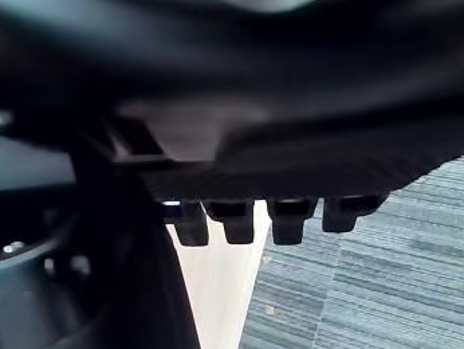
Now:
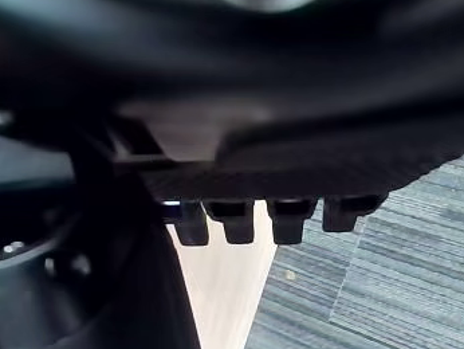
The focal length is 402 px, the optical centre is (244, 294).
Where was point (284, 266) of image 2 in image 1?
[263, 301]
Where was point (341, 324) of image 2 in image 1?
out of view
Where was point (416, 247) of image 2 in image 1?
[388, 277]
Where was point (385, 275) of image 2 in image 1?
[362, 305]
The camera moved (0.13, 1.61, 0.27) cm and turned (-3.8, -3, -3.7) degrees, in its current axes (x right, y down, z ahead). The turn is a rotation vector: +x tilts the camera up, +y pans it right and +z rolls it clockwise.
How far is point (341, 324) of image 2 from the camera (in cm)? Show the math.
Same point in image 1: out of view, so can't triangulate
Depth by eye ≈ 59.7 cm
